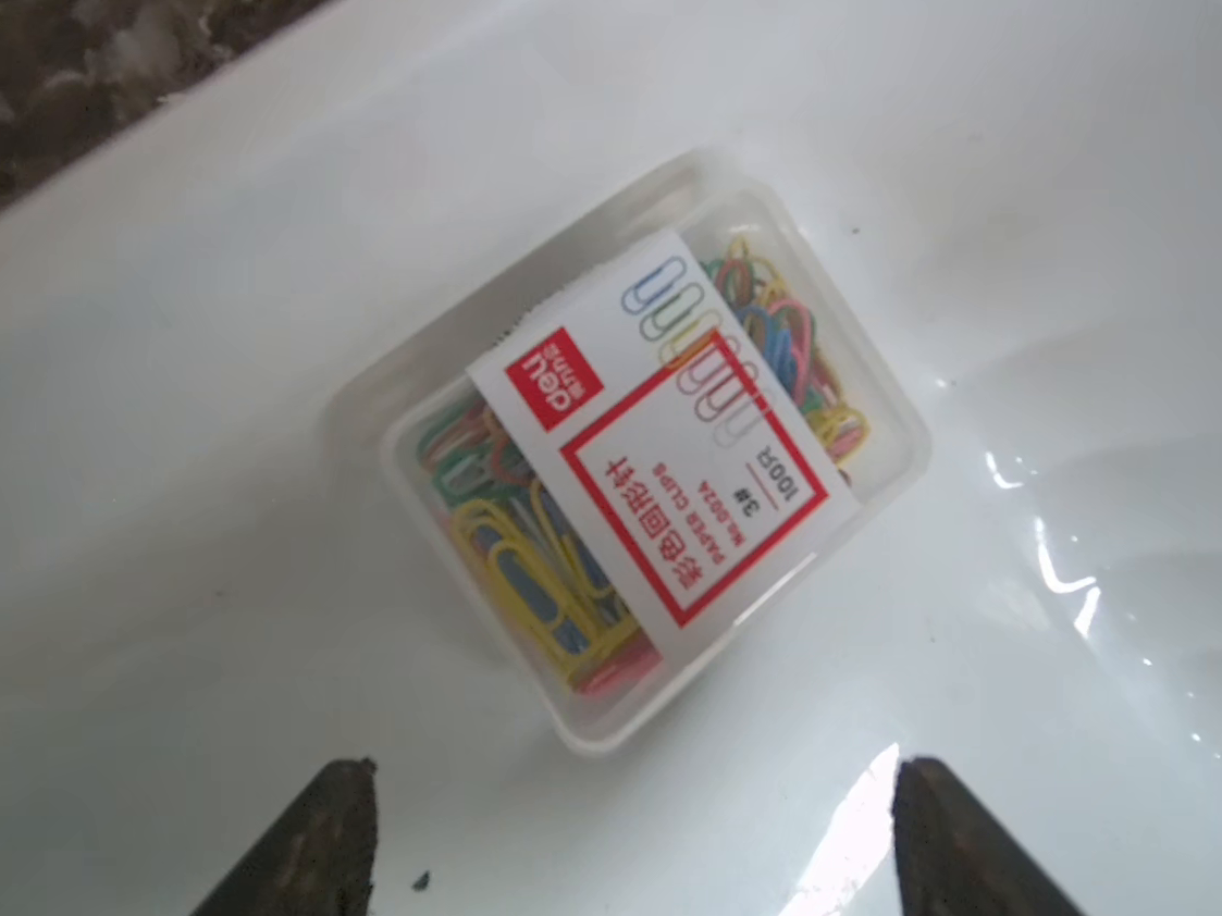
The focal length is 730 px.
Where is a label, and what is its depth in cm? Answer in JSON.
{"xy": [692, 482], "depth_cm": 10.2}
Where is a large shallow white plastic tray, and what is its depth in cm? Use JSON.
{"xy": [19, 591], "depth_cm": 10.4}
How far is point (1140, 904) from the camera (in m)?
0.14
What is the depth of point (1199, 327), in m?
0.10
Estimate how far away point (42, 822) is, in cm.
10.3
